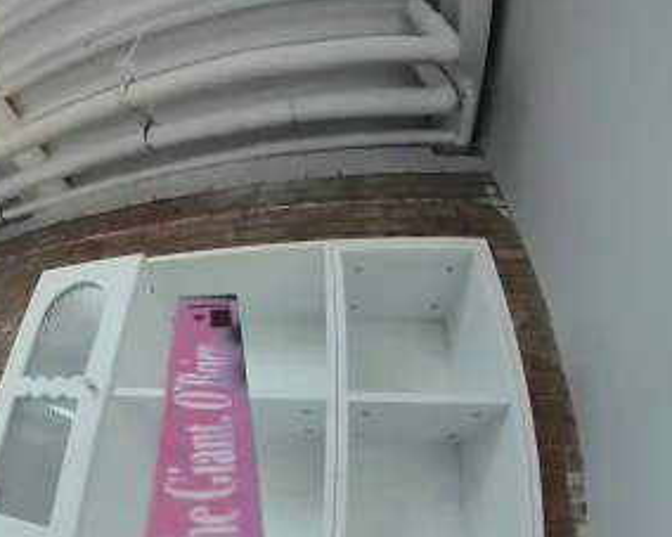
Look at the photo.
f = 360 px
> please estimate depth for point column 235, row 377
12.2 cm
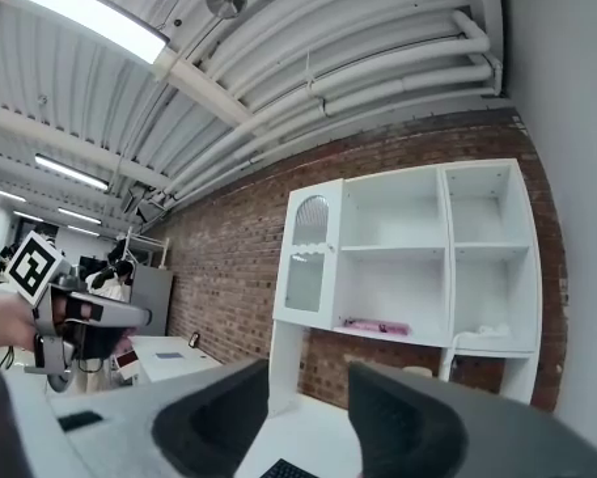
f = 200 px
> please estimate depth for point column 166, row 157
231.4 cm
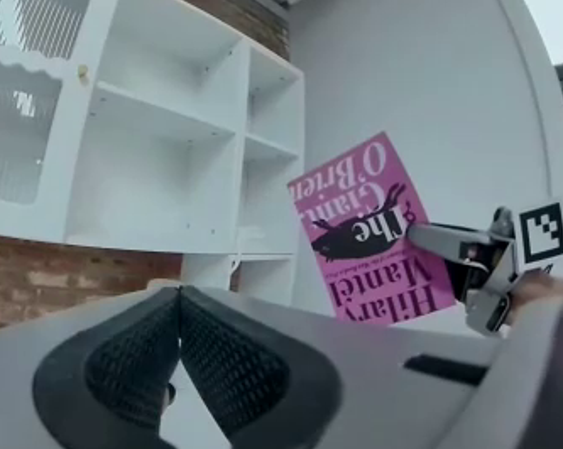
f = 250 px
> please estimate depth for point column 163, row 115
52.3 cm
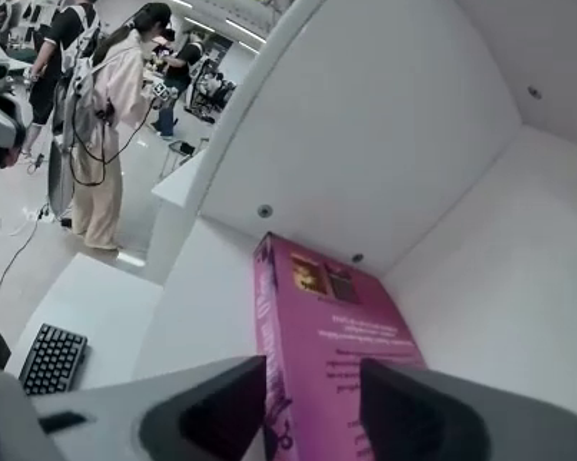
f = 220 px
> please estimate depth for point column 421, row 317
19.7 cm
